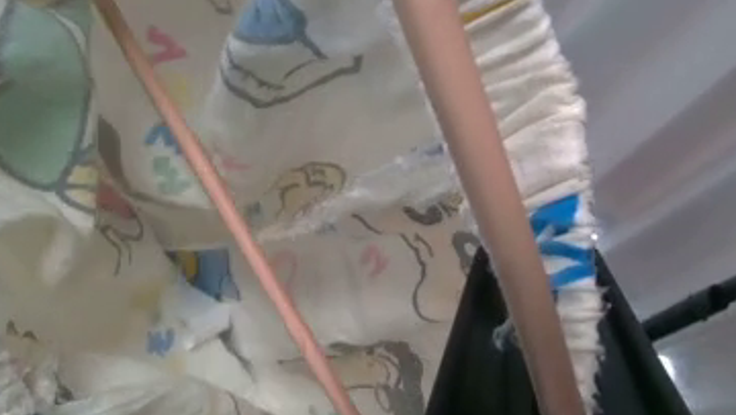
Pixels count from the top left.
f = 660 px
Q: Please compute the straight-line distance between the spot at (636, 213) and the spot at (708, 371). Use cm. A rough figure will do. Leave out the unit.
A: 31
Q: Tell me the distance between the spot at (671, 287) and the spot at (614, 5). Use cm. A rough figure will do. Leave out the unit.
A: 50
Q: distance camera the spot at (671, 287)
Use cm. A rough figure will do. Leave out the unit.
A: 112
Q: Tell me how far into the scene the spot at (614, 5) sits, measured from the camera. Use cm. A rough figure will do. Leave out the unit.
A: 108
